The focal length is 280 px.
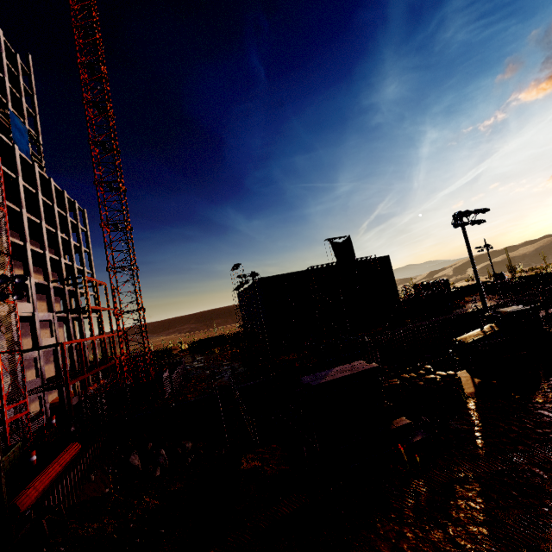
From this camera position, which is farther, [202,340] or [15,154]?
[202,340]

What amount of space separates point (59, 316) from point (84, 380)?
459 inches

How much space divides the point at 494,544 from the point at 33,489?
20018mm

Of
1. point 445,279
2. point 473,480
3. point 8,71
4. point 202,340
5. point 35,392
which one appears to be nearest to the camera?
point 473,480

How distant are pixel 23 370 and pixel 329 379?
24791 millimetres

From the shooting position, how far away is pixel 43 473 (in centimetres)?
1564

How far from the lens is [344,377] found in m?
14.4

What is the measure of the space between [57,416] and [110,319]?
597 inches

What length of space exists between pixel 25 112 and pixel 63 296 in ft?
104

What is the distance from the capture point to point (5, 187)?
33.2 m

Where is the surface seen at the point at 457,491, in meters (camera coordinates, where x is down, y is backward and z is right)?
(7.27, -9.33, 6.14)

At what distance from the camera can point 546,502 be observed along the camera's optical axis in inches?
324

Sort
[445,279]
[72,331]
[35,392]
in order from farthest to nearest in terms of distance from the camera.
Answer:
[445,279], [72,331], [35,392]

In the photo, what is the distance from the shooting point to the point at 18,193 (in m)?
31.7

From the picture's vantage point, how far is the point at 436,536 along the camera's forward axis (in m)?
7.88

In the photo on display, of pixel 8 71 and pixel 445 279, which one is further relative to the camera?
pixel 445 279

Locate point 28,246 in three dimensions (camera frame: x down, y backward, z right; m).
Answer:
(-3.38, -31.31, -28.13)

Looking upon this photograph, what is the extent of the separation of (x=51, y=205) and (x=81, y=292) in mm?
13991

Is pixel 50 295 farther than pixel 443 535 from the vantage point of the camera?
Yes

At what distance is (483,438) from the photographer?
465 inches

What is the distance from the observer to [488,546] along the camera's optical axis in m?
7.32

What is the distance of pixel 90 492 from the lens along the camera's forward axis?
60.9 ft

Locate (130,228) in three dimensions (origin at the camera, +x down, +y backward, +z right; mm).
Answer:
(-5821, -33562, -17673)
